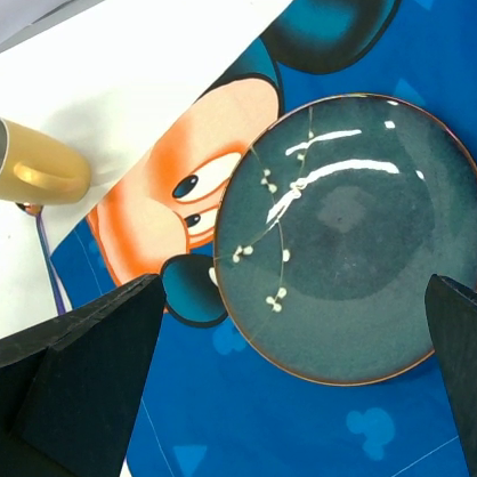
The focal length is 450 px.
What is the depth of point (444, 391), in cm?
29.5
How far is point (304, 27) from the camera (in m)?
0.404
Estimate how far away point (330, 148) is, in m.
0.357
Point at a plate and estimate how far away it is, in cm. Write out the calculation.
Position in the image: (357, 199)
Opposite edges: (264, 357), (435, 118)
Span in the image = √((435 - 264)² + (357 - 118)²) = 294 px
Actual span ≈ 21.0 cm
Depth = focal length × actual span / span in the image = 450 × 21.0 / 294 = 32.1 cm
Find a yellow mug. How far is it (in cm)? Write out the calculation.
Position in the image: (38, 170)
Opposite edges: (18, 202), (39, 132)
Span in the image = √((39 - 18)² + (202 - 132)²) = 73 px
Actual span ≈ 7.4 cm
Depth = focal length × actual span / span in the image = 450 × 7.4 / 73 = 45.6 cm
